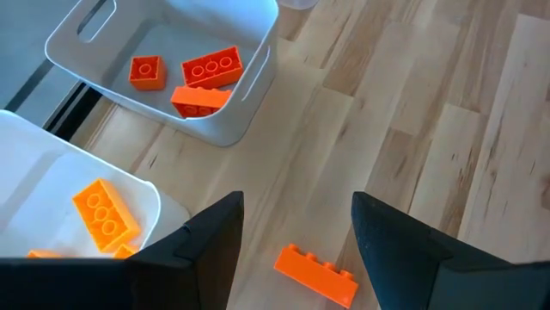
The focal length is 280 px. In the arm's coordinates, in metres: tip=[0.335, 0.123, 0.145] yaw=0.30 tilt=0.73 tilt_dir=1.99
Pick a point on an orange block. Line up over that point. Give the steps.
Orange block: at (315, 275)
Where the gripper would land: (307, 241)
Error right in the picture ≈ 0.006 m
Error up in the picture ≈ -0.028 m
Picture right, in the arm's axes = (cos(yaw), sin(yaw)) = (cos(0.30), sin(0.30)) = (0.955, 0.296)
Picture up, in the arm's axes = (-sin(yaw), cos(yaw)) = (-0.296, 0.955)
Move = error right · picture right + error up · picture up = 0.006 · (0.955, 0.296) + (-0.028) · (-0.296, 0.955) = (0.014, -0.025) m
Goal = tip + move = (0.335, 0.123) + (0.014, -0.025) = (0.349, 0.098) m
Distance to move = √(0.014² + (-0.025)²) = 0.029 m
Lined up before the move (within 0.02 m)? 0.029 ≥ 0.02, so no
